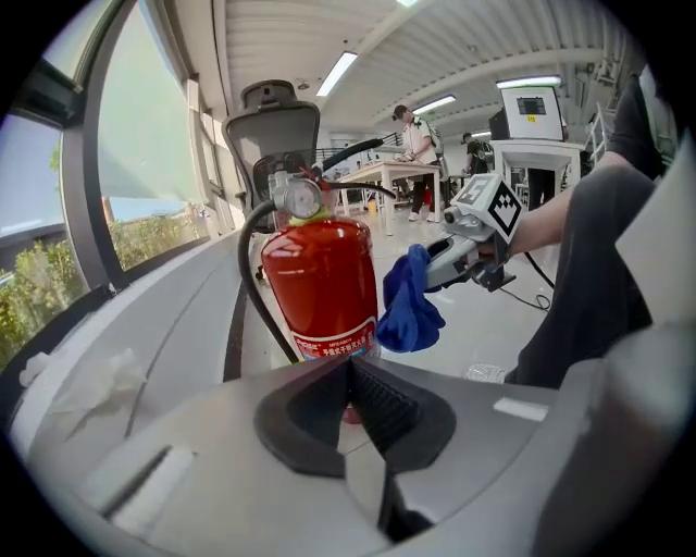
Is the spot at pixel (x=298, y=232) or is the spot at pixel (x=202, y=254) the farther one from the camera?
The spot at pixel (x=202, y=254).
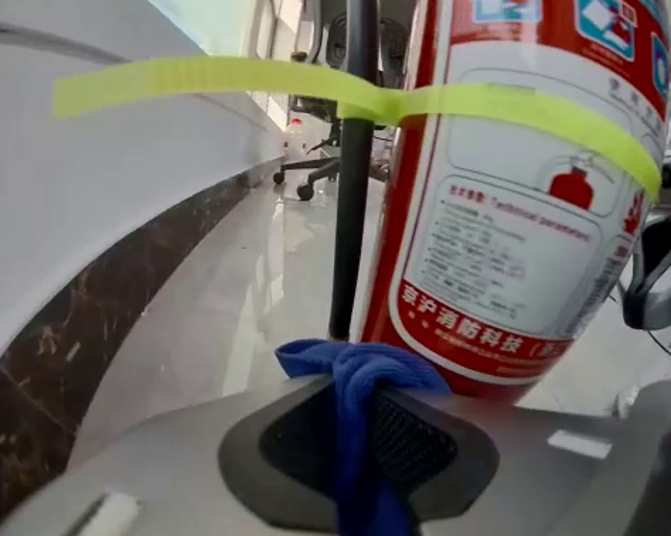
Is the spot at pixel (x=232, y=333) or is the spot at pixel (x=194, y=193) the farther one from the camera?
The spot at pixel (x=194, y=193).
